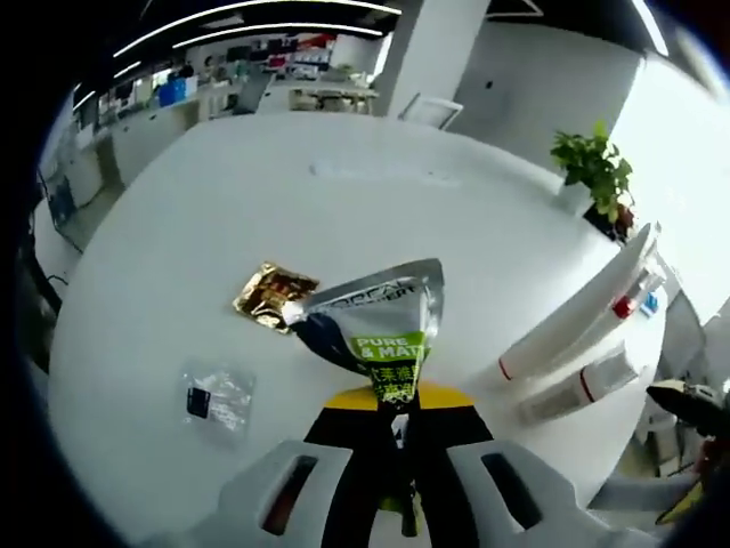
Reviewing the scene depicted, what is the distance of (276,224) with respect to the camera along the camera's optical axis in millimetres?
264

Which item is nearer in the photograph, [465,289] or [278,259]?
[278,259]

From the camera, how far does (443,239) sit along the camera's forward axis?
1.052 feet

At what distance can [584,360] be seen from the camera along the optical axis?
9.43 inches

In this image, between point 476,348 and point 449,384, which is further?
point 476,348

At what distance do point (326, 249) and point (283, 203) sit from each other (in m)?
0.109

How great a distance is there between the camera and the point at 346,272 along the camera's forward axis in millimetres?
241

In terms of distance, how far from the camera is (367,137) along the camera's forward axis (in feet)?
1.846

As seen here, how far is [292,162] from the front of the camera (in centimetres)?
38.0

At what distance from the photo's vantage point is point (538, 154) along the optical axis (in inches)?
73.66

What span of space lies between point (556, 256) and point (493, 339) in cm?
30.1

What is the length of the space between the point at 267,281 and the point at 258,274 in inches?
0.56

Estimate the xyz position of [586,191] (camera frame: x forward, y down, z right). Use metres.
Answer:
(0.570, -0.304, 0.666)

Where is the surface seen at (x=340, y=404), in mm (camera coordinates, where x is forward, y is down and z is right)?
(85, 49, -19)

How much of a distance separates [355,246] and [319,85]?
2440 millimetres

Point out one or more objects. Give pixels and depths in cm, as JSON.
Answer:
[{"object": "table", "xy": [228, 206], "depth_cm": 26.7}, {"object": "gold packet", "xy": [272, 296], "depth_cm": 19.9}]

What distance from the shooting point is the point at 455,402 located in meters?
0.085

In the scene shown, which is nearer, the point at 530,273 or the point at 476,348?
the point at 476,348
